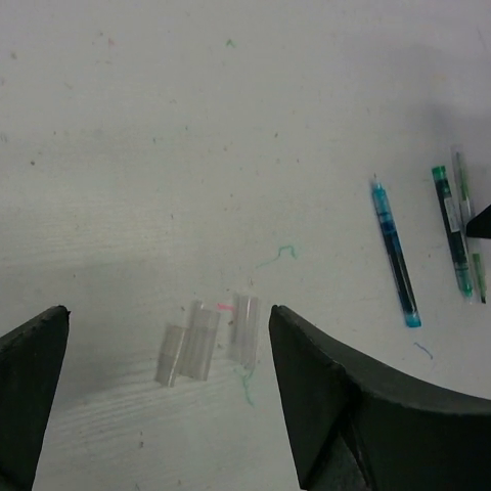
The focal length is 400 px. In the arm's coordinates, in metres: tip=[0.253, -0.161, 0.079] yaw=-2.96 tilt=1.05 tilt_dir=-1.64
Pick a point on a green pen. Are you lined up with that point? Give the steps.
Green pen: at (461, 178)
Spot straight below the gripper: (123, 312)
Offset right in the picture: about 0.315 m
Offset up in the picture: about 0.123 m
Picture right, in the arm's axes = (cos(yaw), sin(yaw)) = (cos(-2.96), sin(-2.96)) = (-0.984, -0.181)
Picture up, in the arm's axes = (-sin(yaw), cos(yaw)) = (0.181, -0.984)
Move = offset right * picture right + offset up * picture up = 0.315 * (-0.984, -0.181) + 0.123 * (0.181, -0.984) = (-0.288, -0.178) m
New position = tip + move = (0.253, -0.161) + (-0.288, -0.178) = (-0.035, -0.339) m
Distance to move = sqrt((-0.288)^2 + (-0.178)^2) = 0.339 m
Lined up (within 0.02 m)? 0.339 >= 0.02, so no
